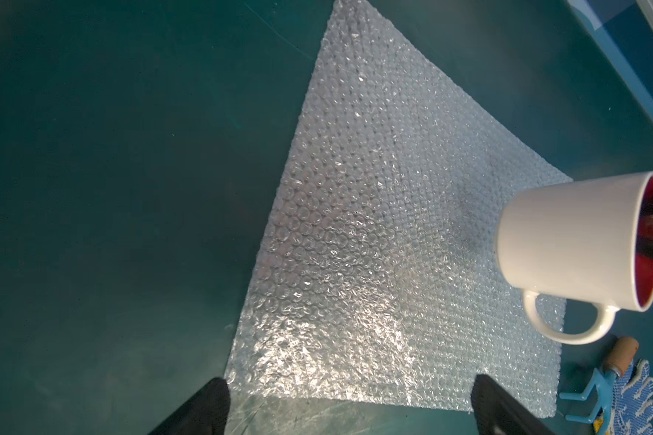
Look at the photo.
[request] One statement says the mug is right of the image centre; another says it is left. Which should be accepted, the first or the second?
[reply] the first
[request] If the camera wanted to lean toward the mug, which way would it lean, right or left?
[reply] right
